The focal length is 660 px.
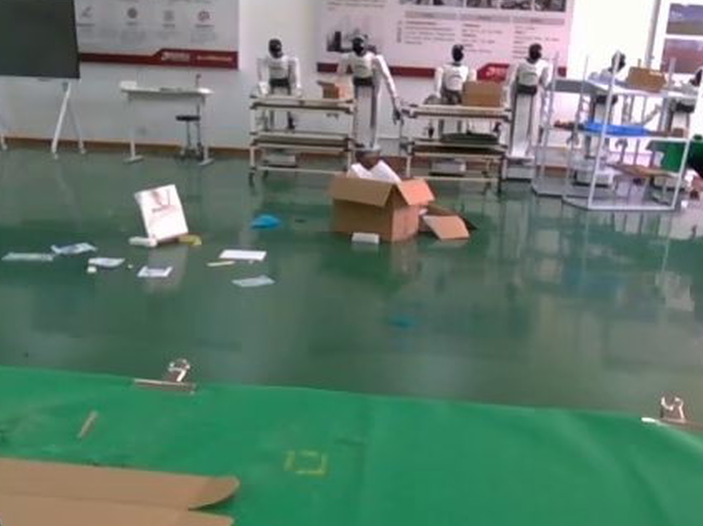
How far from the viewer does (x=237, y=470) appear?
0.617 meters

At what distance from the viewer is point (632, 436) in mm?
693

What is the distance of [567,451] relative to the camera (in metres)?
0.661

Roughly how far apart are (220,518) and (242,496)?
4.8 centimetres

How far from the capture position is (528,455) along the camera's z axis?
0.653m

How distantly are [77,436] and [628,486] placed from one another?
21.48 inches

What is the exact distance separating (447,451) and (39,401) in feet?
1.482

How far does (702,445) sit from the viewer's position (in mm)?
675

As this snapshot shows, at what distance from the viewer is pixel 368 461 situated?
25.02 inches

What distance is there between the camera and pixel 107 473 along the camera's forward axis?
599 mm

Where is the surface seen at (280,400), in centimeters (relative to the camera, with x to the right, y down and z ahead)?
(-8.1, 15.9, 75.4)

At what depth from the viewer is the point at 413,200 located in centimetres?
430.7

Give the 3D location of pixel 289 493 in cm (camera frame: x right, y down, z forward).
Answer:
(-5.6, 20.8, 58.4)

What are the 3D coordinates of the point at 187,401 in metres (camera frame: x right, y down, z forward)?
(-0.186, 0.158, 0.742)

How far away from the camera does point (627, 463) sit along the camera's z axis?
2.105 feet
